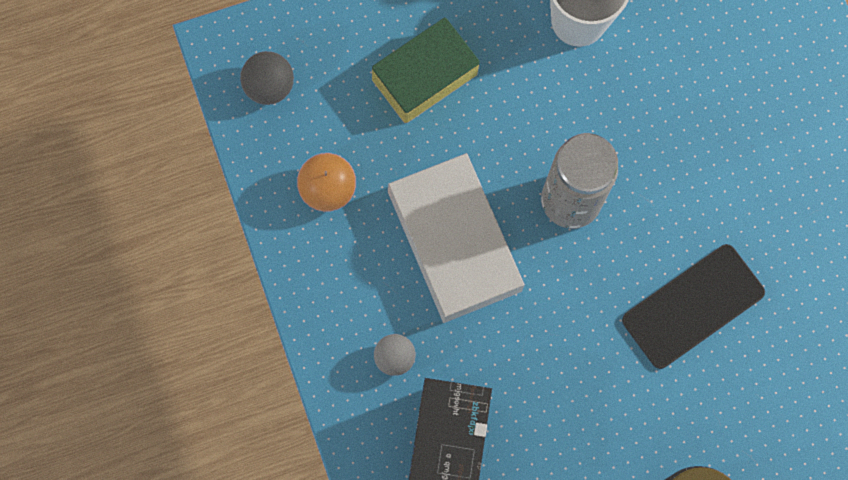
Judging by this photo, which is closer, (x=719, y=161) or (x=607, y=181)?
(x=607, y=181)

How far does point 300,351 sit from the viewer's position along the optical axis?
1814mm

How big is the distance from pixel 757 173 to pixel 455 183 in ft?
1.083

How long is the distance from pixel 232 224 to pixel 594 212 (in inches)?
43.86

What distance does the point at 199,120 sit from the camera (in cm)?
284.7

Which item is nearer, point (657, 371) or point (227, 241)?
point (657, 371)

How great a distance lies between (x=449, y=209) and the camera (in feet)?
5.966

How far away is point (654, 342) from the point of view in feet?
5.970

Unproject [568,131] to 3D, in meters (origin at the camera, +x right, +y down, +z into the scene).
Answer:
(0.156, -0.117, 1.880)

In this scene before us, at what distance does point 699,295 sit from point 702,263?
0.114 feet

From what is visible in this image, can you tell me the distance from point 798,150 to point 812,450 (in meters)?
0.324

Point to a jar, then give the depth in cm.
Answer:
(579, 180), 171.4 cm

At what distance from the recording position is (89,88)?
2.854 m

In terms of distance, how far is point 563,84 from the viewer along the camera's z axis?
1.893 metres

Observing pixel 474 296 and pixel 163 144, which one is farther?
pixel 163 144

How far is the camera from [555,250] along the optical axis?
1848 millimetres

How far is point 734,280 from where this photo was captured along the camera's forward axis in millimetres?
1838

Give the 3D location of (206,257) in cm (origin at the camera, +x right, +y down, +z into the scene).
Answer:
(-34.9, 2.8, 279.2)

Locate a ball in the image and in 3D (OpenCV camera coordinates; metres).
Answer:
(267, 78), at (-0.164, -0.169, 1.826)
